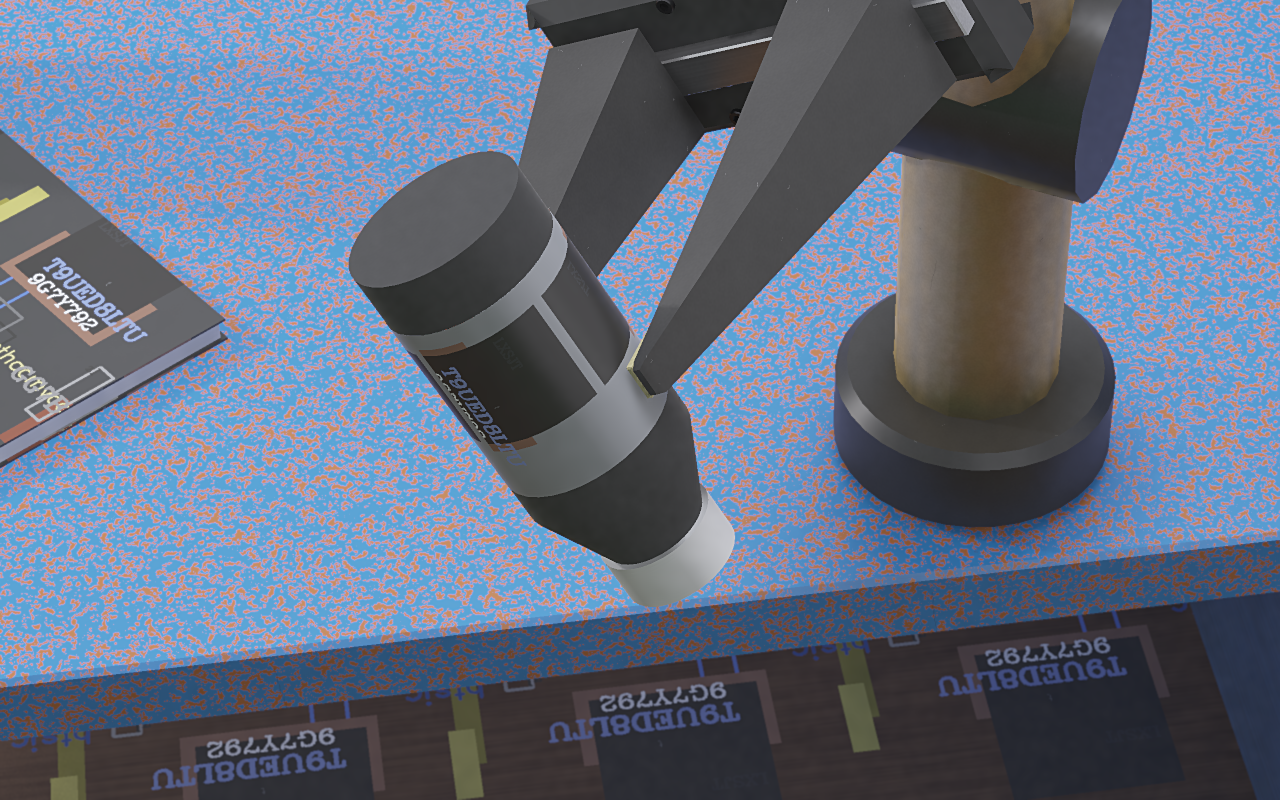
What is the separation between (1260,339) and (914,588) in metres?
0.172

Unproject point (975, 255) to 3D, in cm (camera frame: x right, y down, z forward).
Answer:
(10.7, -4.6, 113.9)

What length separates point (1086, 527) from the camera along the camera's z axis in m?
1.200

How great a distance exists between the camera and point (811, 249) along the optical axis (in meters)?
1.304

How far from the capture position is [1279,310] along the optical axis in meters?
1.276

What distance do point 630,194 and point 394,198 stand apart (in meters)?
0.096

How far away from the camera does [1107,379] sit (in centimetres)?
120.3

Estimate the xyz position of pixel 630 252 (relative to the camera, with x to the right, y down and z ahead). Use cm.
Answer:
(-0.3, -5.4, 130.5)

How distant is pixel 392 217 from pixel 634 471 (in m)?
0.080

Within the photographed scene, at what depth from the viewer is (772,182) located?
834 mm

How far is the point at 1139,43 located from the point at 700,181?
0.832ft

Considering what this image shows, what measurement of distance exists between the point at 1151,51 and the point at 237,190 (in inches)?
14.10

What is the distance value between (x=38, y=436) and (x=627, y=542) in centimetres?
45.5

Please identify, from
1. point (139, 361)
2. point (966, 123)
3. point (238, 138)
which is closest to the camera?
point (966, 123)

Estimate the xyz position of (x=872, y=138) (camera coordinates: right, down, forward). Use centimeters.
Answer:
(5.6, -6.3, 85.7)

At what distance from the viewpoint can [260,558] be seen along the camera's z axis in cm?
119.7

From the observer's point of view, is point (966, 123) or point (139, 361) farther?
point (139, 361)

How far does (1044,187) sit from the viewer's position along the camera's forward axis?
110.4cm

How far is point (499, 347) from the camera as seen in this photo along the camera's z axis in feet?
2.605

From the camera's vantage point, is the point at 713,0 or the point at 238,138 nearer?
the point at 713,0

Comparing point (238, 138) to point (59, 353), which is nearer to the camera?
point (59, 353)

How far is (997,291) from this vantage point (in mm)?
1148

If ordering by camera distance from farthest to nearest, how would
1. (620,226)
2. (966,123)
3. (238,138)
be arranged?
(238,138)
(966,123)
(620,226)
